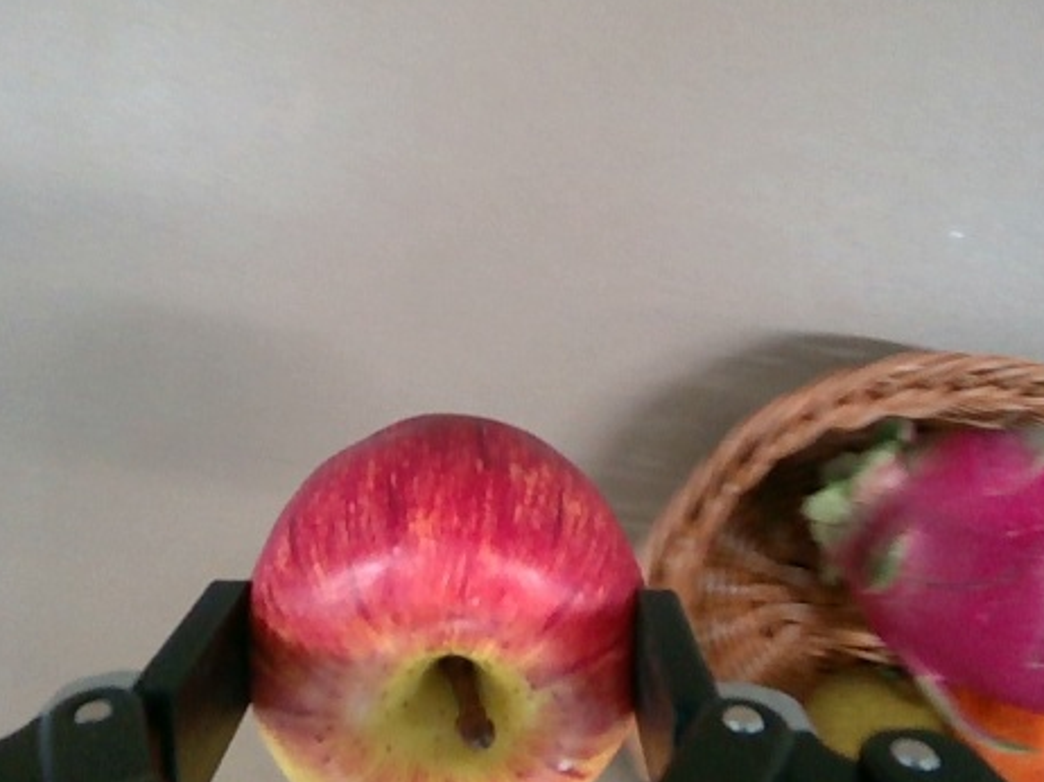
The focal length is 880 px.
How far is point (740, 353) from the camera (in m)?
0.388
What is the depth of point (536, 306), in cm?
39.1
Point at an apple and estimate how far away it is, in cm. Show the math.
Pixel: (448, 575)
Edges: (251, 631), (631, 631)
Size in pixels = 631 - 251 = 380 px
Actual size ≈ 6.2 cm
Depth = focal length * actual size / size in pixels = 880 * 6.2 / 380 = 14.4 cm
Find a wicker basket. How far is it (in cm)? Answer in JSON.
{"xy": [728, 545], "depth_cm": 36.3}
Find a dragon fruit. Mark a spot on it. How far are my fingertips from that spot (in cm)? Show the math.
Where the fingertips would meet: pixel (442, 655), depth ≈ 16.4 cm
Dragon fruit: pixel (1015, 563), depth ≈ 29.4 cm
Ahead = object depth - fingertip depth = 29.4 - 16.4 = 13.0 cm
Right of the fingertips ≈ 18.6 cm
Down from the fingertips ≈ 1.9 cm
Straight-line distance = sqrt(ahead^2 + right^2 + down^2) = sqrt(13.0^2 + 18.6^2 + 1.9^2) = 22.8 cm
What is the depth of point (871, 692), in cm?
35.6
